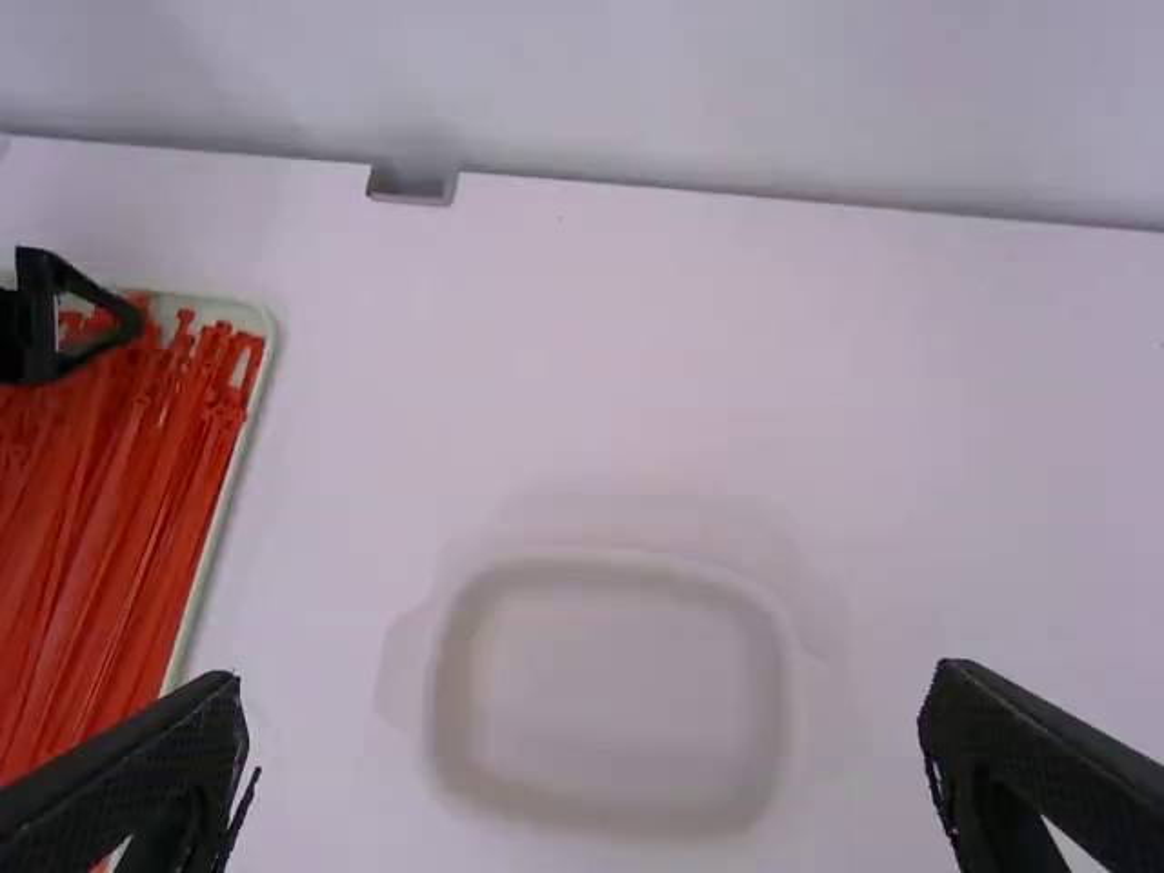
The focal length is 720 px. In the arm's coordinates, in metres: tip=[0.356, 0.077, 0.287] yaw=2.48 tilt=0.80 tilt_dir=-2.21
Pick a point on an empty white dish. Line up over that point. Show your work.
Empty white dish: pixel (619, 681)
Spot straight below the gripper: (602, 704)
Gap right in the image ≈ 0.009 m
Gap up in the image ≈ 0.012 m
Image right, in the arm's axes = (cos(yaw), sin(yaw)) = (cos(2.48), sin(2.48)) = (-0.789, 0.614)
Image up, in the arm's axes = (-sin(yaw), cos(yaw)) = (-0.614, -0.789)
Move = gap right · image right + gap up · image up = 0.009 · (-0.789, 0.614) + 0.012 · (-0.614, -0.789) = (-0.014, -0.004) m
Target = tip + move = (0.356, 0.077) + (-0.014, -0.004) = (0.342, 0.073) m
Length of the move = √((-0.014)² + (-0.004)²) = 0.015 m
Already lined up (within 0.02 m)? 0.015 < 0.02, so yes
